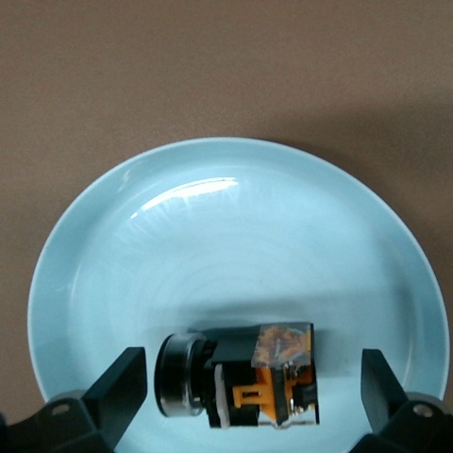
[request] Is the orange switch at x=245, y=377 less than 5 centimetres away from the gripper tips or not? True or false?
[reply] True
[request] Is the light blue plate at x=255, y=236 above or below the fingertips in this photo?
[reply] Above
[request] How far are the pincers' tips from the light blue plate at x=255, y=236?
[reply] 60 millimetres
